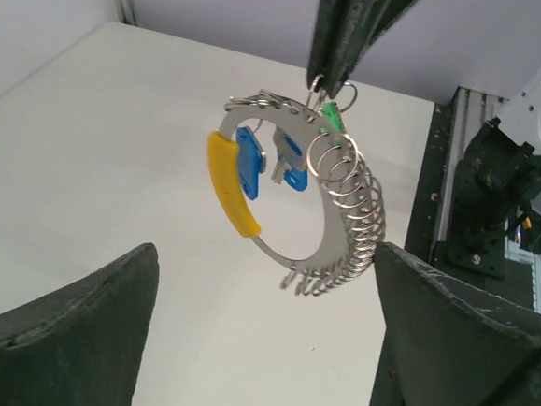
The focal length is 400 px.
Which of the two, the spot at <149, 207> or the spot at <443, 297>, is further from the camera? Reply in plain English.

Checking the spot at <149, 207> against the spot at <443, 297>, the farther from the camera turns out to be the spot at <149, 207>.

Which of the two, the spot at <295, 152> or the spot at <294, 198>, is further from the camera? Reply in plain English.

Checking the spot at <295, 152> against the spot at <294, 198>, the farther from the camera turns out to be the spot at <294, 198>.

Which of the two, the spot at <70, 371> or the spot at <31, 39>, is further from the camera? Reply in plain English.

Checking the spot at <70, 371> against the spot at <31, 39>, the farther from the camera turns out to be the spot at <31, 39>.

please estimate depth for the spot at <131, 236>
I need it in millimetres. Reply in plain English.

The spot at <131, 236> has a depth from the camera of 516 mm.

Please estimate how far the spot at <294, 198> lies from the spot at <31, 39>. I need it in millimetres. Reply in plain English.

The real-world distance between the spot at <294, 198> and the spot at <31, 39> is approximately 557 mm.

dist the spot at <295, 152> to the spot at <443, 297>, in millimetres? Reply in plain English.

Measured point to point, the spot at <295, 152> and the spot at <443, 297> are 101 mm apart.

How far is the spot at <149, 207> located from the spot at <70, 371>, in millimetres? Reply in plain English.

The distance separating the spot at <149, 207> and the spot at <70, 371> is roughly 480 mm.

